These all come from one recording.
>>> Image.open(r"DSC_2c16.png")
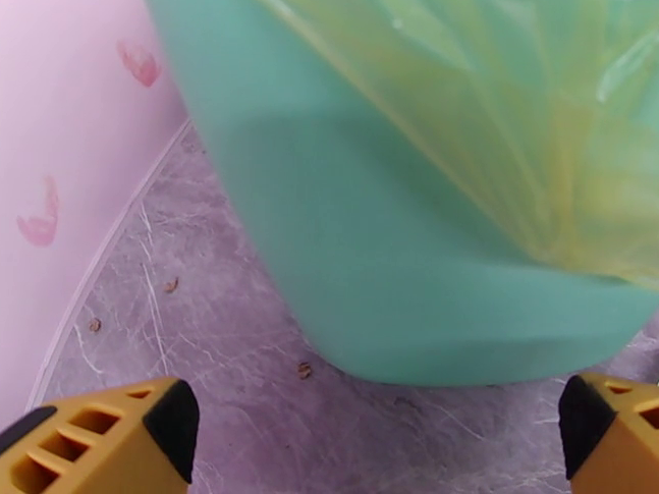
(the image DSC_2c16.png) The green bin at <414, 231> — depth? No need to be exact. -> ~9 centimetres
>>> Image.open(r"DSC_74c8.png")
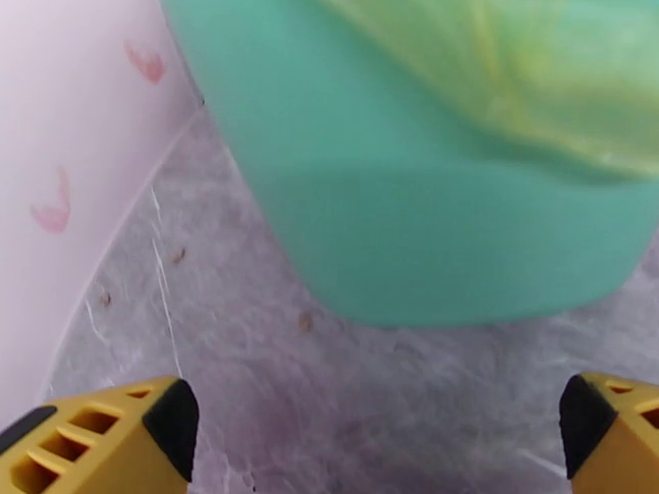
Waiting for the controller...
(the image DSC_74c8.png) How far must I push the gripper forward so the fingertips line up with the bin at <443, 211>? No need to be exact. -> ~4 centimetres
